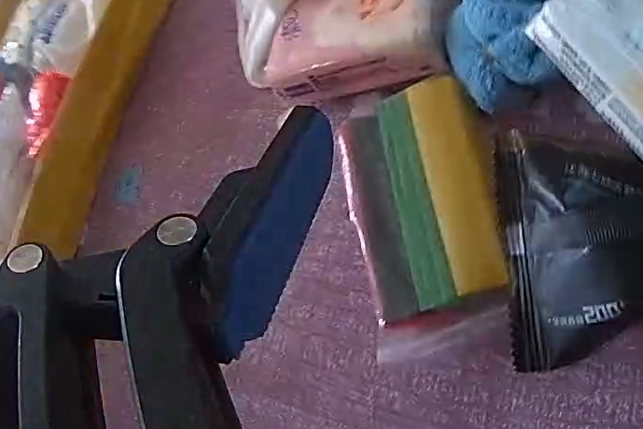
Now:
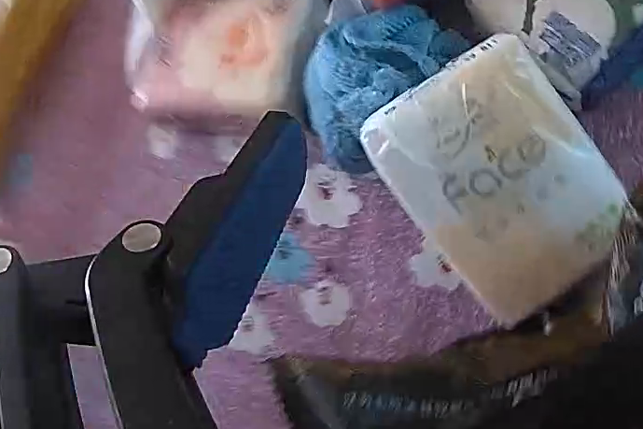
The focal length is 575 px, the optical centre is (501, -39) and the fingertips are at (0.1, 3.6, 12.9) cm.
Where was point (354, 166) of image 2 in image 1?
[506, 105]
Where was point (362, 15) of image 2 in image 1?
out of view
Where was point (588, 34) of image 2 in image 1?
out of view
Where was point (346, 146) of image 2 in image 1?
[499, 87]
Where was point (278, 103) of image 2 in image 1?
[423, 48]
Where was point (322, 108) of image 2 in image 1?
[471, 57]
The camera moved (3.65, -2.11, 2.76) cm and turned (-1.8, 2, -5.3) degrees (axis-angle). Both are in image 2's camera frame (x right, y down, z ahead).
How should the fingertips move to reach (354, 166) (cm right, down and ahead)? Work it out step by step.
In image 1: (506, 105)
Lens distortion: too large to triangulate
Depth by eye ~ 16.7 cm
Right of the camera ~ -4.6 cm
Down from the camera ~ 6.4 cm
From the fingertips = (right, down, depth) - fingertips = (-4.6, 6.4, 16.7) - (0.1, 3.6, 12.9) = (-4.7, 2.8, 3.8) cm
Would closing now pinch that exact spot? no
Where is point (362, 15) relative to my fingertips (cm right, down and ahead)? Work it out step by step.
In image 1: out of view, so can't triangulate
Depth by eye ~ 17.6 cm
Right of the camera = (x - centre x) * depth / focal length = (362 - 501) * 17.6 / 575 = -4.3 cm
Down from the camera = (y - centre y) * depth / focal length = (15 - (-39)) * 17.6 / 575 = 1.7 cm
From the fingertips = (right, down, depth) - fingertips = (-4.3, 1.7, 17.6) - (0.1, 3.6, 12.9) = (-4.4, -1.9, 4.7) cm
Would closing now pinch that exact spot? no
